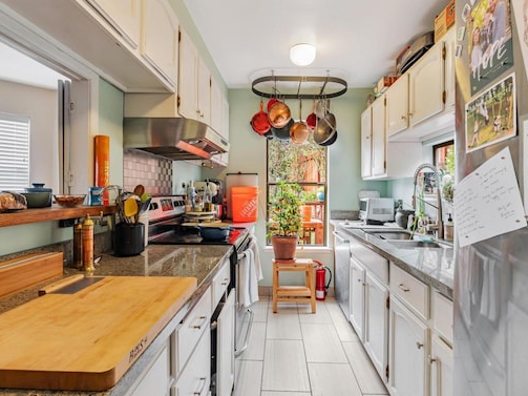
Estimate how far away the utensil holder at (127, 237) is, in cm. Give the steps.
Endpoints: (127, 222), (127, 257)
Real size ≈ 16.9 cm
Size in pixels = 257 - 222 = 35 px
Focal length ≈ 290 px
Distance from the camera = focal length × real size / size in pixels = 290 × 16.9 / 35 = 140.0 cm
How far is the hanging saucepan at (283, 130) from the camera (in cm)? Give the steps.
Endpoints: (274, 137), (293, 119)
Real size ≈ 29.5 cm
Size in pixels = √((293 - 274)² + (137 - 119)²) = 26 px
Distance from the camera = focal length × real size / size in pixels = 290 × 29.5 / 26 = 329.0 cm
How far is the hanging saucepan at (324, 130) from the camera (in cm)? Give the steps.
Endpoints: (326, 111), (326, 146)
Real size ≈ 38.1 cm
Size in pixels = 146 - 111 = 35 px
Distance from the camera = focal length × real size / size in pixels = 290 × 38.1 / 35 = 315.7 cm
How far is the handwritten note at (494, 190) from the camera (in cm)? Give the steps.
Endpoints: (500, 150), (520, 229)
Real size ≈ 18.4 cm
Size in pixels = √((520 - 500)² + (229 - 150)²) = 81 px
Distance from the camera = focal length × real size / size in pixels = 290 × 18.4 / 81 = 65.9 cm
